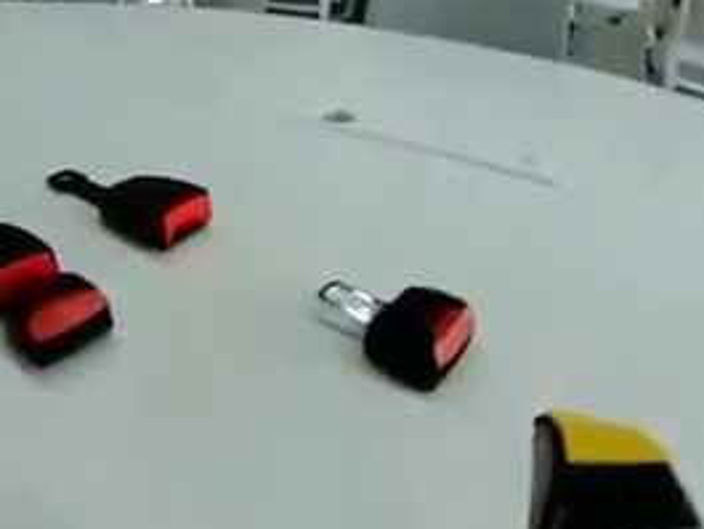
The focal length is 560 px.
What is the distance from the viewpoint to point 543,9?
0.983 meters

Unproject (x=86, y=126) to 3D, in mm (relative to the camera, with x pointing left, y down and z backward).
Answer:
(276, -143, -524)

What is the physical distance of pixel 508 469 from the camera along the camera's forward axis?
0.786 ft

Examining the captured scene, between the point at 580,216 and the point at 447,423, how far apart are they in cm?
26.8

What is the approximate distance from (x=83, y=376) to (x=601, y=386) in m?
0.275

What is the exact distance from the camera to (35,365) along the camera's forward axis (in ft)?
0.786

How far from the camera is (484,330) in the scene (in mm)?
321

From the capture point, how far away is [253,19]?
1114 mm

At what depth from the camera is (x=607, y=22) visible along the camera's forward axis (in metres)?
2.430

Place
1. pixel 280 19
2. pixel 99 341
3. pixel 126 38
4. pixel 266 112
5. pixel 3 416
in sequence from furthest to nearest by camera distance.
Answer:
1. pixel 280 19
2. pixel 126 38
3. pixel 266 112
4. pixel 99 341
5. pixel 3 416

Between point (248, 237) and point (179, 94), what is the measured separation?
0.350 metres

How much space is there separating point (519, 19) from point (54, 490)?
3.570 ft

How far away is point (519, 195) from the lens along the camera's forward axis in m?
0.478

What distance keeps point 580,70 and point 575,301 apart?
75.7 cm

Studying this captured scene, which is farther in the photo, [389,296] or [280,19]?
[280,19]

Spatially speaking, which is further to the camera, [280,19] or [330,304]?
[280,19]

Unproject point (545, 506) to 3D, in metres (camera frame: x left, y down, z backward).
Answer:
(-0.040, 0.047, -0.097)

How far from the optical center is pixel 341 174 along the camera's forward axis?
0.479 m

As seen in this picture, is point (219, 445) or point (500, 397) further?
point (500, 397)

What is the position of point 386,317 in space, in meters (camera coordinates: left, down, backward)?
(-0.018, 0.027, -0.285)

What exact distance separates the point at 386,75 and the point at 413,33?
0.386 metres

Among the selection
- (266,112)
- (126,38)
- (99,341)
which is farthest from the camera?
(126,38)

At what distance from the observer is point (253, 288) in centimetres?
33.1
